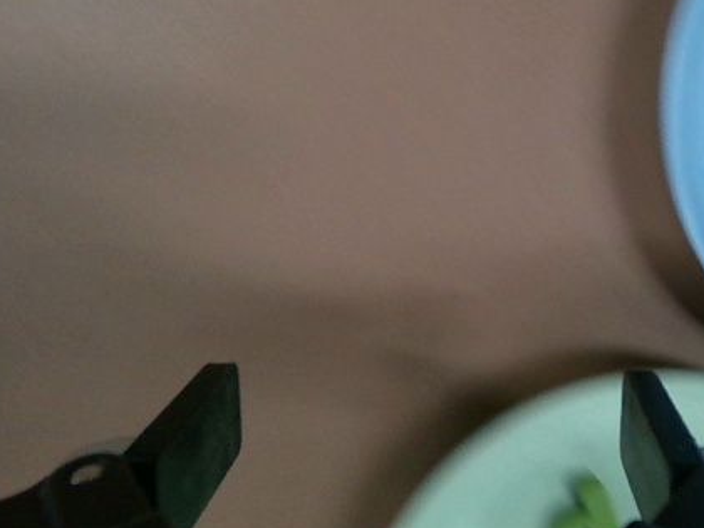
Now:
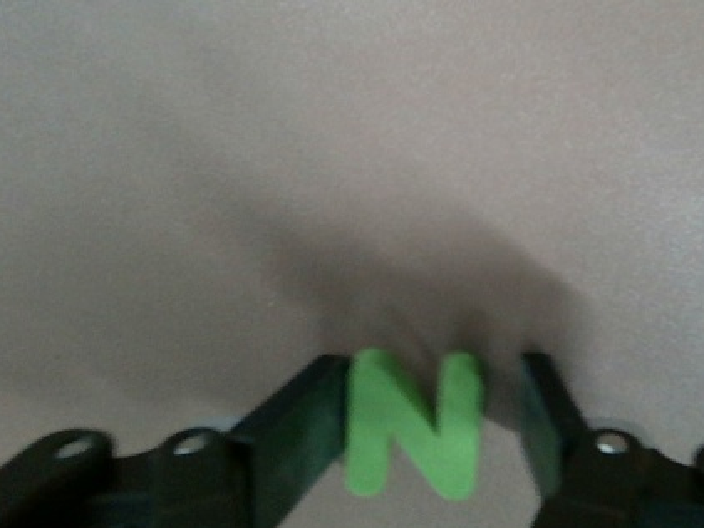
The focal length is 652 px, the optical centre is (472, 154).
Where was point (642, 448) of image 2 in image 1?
on the gripper
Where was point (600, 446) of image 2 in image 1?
on the gripper
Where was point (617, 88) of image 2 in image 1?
out of view
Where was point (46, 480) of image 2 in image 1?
on the gripper
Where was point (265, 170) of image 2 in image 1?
out of view
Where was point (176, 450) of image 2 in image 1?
on the gripper
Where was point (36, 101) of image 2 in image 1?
out of view
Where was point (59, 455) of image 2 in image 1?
on the gripper
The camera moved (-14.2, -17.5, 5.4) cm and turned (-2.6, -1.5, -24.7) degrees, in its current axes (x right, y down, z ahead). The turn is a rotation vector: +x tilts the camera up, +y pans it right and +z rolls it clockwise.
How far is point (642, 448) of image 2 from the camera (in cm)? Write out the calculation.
Match in image 1: it moves with the camera, so can't triangulate
Depth by eye ≈ 11.4 cm
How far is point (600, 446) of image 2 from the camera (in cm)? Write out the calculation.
Match in image 1: it moves with the camera, so can't triangulate
Depth by eye ≈ 11.4 cm
